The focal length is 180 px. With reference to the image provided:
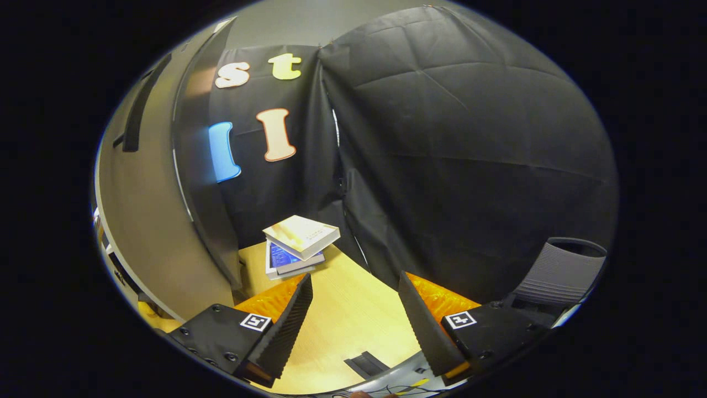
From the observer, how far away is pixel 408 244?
672 millimetres

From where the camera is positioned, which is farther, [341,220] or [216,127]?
[341,220]

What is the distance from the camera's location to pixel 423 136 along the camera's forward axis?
490 mm

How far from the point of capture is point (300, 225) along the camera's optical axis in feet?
1.86

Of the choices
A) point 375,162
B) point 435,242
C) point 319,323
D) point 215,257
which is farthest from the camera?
point 375,162

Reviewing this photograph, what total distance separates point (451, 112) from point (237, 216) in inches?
34.84

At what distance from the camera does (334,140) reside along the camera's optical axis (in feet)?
2.65

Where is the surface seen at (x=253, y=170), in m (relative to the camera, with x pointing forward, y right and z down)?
(0.645, -0.428, -0.156)

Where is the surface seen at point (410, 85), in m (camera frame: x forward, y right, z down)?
(0.446, 0.190, -0.448)

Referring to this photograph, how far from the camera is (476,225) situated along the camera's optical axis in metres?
0.44

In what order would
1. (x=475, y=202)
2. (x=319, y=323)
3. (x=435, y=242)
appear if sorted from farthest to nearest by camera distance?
(x=435, y=242) > (x=475, y=202) > (x=319, y=323)

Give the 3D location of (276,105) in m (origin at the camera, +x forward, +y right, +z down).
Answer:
(0.656, -0.371, -0.524)

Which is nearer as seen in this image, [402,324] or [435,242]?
[402,324]

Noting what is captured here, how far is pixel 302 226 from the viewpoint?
55.7 centimetres

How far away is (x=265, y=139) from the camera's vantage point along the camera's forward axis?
2.154ft

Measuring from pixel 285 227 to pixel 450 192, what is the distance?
0.55 meters

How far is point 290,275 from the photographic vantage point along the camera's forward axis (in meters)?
0.46

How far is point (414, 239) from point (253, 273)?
0.60 m

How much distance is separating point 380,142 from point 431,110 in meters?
0.25

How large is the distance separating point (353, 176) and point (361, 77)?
523 mm

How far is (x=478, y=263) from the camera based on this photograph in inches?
17.59

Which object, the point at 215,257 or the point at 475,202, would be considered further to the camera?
the point at 475,202

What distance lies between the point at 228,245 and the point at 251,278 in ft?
0.61
